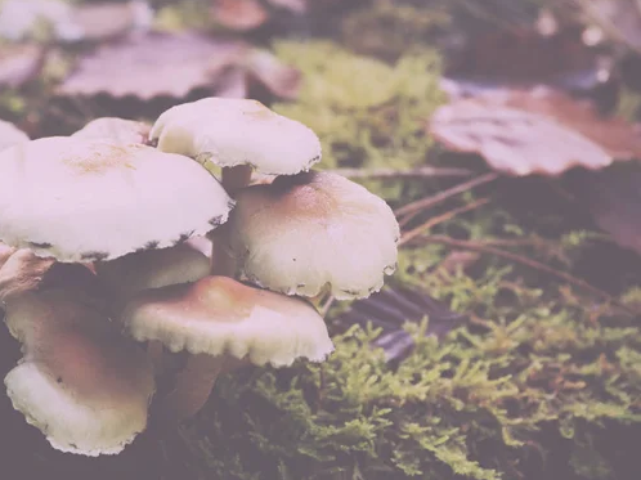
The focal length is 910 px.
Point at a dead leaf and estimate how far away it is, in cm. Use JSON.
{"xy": [178, 68], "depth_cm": 28.2}
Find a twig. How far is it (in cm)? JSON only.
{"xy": [521, 261], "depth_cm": 23.4}
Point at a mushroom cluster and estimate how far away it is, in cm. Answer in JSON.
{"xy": [151, 260], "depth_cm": 17.1}
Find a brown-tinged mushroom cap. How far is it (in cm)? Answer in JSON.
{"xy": [86, 198], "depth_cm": 15.9}
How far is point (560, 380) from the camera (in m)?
0.208
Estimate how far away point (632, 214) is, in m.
0.244
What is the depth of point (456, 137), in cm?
25.2
